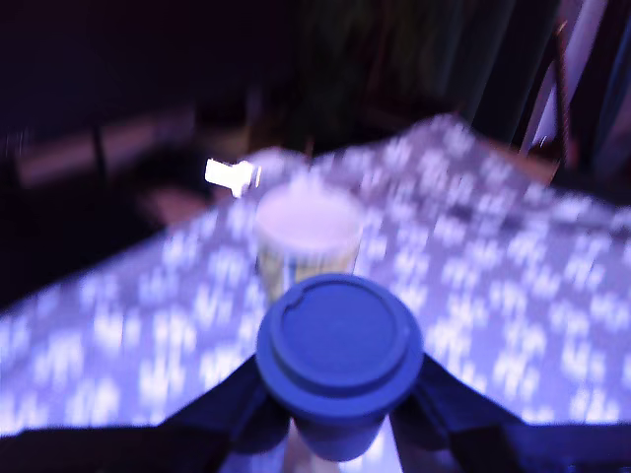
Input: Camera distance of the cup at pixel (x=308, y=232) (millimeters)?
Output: Its depth is about 353 millimeters.
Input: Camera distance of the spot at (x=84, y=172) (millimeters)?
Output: Its depth is about 495 millimeters.
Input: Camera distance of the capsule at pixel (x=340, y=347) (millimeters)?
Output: Its depth is about 93 millimeters.
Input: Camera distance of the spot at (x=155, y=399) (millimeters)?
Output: Its depth is about 298 millimeters.
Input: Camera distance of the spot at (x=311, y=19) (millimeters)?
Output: Its depth is about 505 millimeters.
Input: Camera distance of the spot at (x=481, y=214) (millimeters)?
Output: Its depth is about 472 millimeters.
